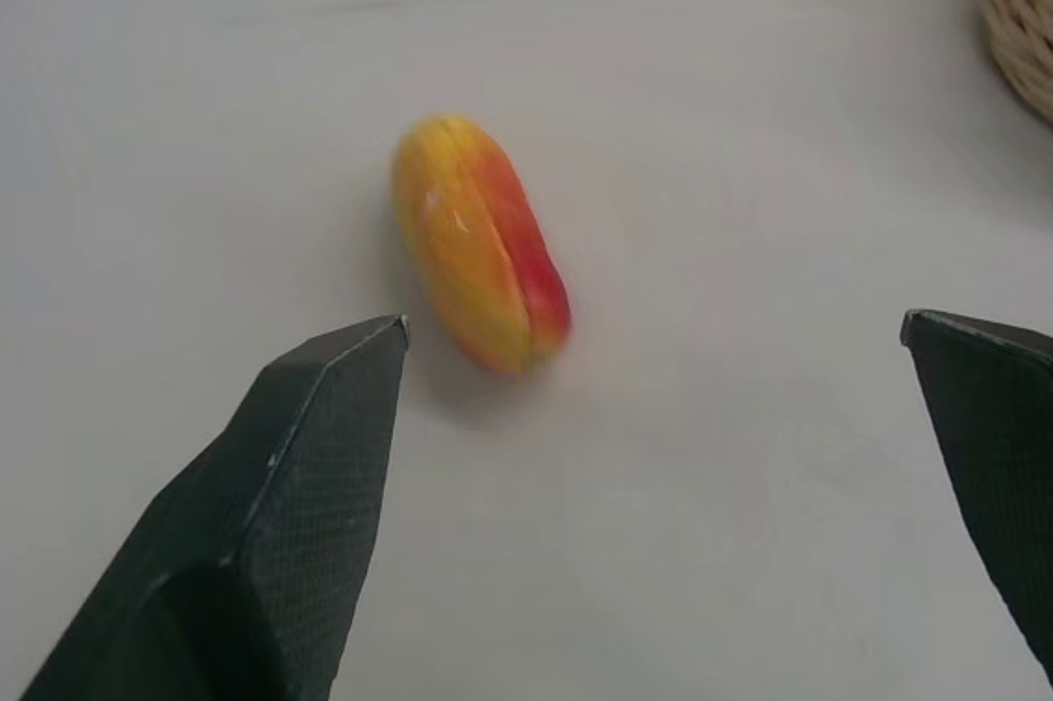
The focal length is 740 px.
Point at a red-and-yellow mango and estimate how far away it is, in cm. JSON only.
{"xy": [481, 240], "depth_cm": 23.9}
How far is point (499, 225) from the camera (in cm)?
24.3
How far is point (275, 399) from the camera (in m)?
0.070
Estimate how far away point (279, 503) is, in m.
0.061
